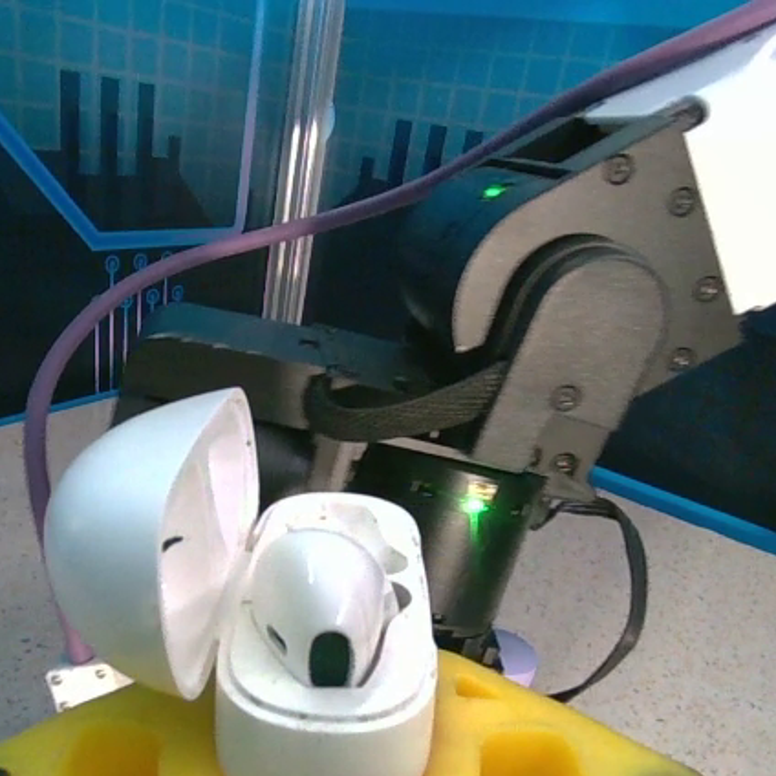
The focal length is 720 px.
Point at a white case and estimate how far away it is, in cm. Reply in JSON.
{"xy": [324, 731], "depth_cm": 5.6}
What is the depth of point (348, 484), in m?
0.197
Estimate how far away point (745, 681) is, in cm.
44.8
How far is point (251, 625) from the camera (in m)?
0.066
